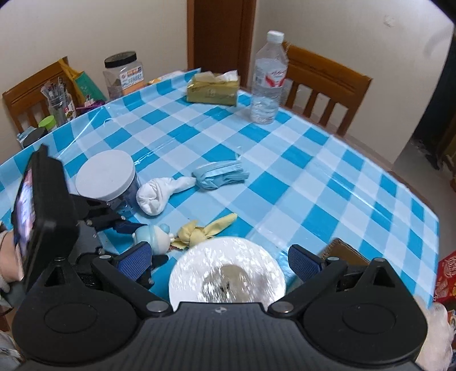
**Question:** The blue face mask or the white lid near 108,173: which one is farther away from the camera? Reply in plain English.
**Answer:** Of the blue face mask and the white lid near 108,173, the one sitting further away is the blue face mask.

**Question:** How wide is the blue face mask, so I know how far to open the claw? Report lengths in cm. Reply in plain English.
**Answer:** A grasp on the blue face mask requires a jaw opening of about 3.9 cm.

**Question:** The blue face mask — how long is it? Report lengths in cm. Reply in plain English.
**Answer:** Measured end to end, the blue face mask is approximately 7.7 cm.

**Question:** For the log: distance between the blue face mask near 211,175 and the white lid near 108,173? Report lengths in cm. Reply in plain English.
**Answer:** As the crow flies, the blue face mask near 211,175 to the white lid near 108,173 is 16.0 cm.

